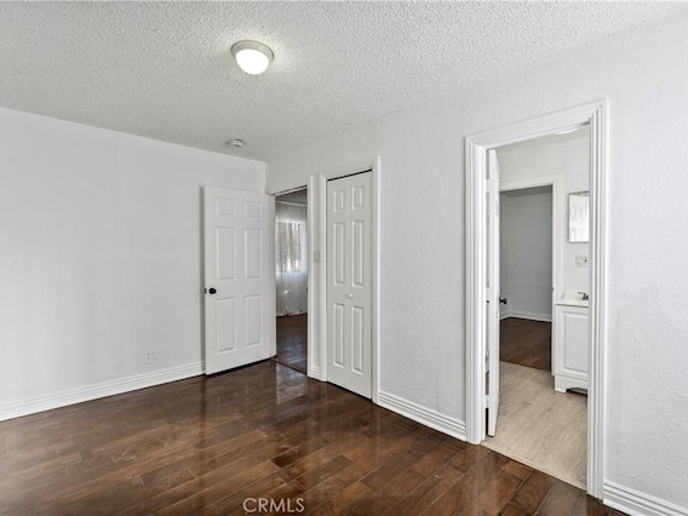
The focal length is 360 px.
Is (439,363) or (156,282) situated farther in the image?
(156,282)

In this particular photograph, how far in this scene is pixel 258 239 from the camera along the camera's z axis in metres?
4.27

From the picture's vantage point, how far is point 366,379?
10.7 feet

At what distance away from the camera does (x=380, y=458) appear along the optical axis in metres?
2.31

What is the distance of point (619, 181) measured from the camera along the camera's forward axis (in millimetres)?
1895

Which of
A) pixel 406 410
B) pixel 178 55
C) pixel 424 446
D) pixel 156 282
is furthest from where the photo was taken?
pixel 156 282

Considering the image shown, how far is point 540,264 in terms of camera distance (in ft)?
22.9

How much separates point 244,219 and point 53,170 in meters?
1.77

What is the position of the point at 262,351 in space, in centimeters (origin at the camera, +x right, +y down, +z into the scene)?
(-100, 114, 431)

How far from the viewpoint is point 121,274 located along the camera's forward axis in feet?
11.1

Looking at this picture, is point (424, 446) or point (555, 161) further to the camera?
point (555, 161)

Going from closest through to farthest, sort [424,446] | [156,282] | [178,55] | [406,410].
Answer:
[178,55] → [424,446] → [406,410] → [156,282]

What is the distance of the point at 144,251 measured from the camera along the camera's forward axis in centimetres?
352

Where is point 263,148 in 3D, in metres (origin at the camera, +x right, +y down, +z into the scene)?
(-0.89, -1.20, 3.88)

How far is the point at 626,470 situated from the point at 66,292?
416 cm

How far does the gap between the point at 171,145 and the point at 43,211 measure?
130 centimetres

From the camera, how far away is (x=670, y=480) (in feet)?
5.81

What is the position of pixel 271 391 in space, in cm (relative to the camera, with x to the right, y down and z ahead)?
(-69, 128, 339)

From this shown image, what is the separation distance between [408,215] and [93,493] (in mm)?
2692

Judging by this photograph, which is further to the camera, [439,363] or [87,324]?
[87,324]

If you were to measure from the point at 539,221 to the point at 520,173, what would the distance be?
3.29 metres

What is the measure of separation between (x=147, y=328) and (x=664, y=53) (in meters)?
4.31

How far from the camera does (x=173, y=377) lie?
369cm
